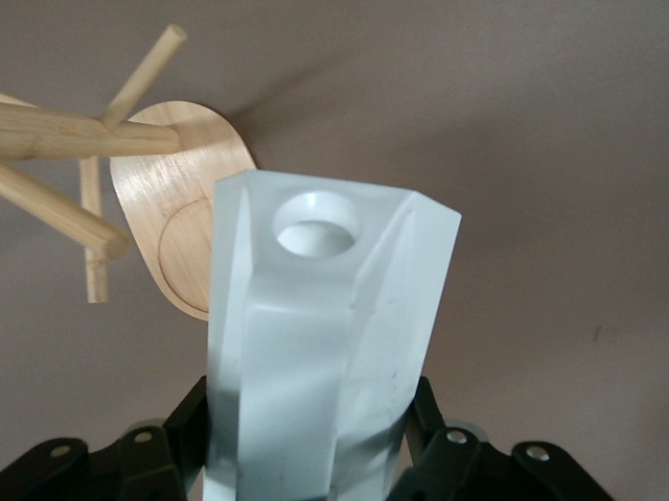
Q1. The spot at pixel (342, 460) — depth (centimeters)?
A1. 12.0 centimeters

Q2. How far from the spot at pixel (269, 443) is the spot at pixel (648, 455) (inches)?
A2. 23.7 inches

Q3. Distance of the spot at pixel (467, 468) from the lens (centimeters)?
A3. 9.7 centimeters

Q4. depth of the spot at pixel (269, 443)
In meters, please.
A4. 0.102 meters

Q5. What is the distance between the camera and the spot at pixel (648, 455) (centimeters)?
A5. 50.1 centimeters

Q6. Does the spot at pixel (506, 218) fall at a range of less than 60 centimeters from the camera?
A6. yep

